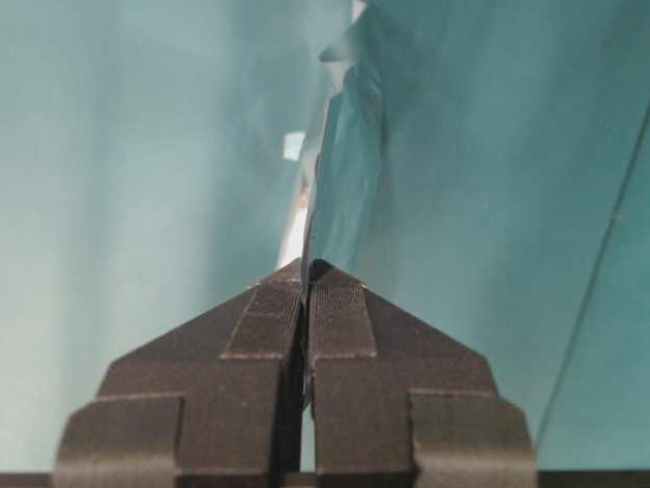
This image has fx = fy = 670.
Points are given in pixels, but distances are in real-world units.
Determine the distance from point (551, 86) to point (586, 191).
approximately 54 mm

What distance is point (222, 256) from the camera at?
approximately 311 mm

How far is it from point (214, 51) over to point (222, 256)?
approximately 92 mm

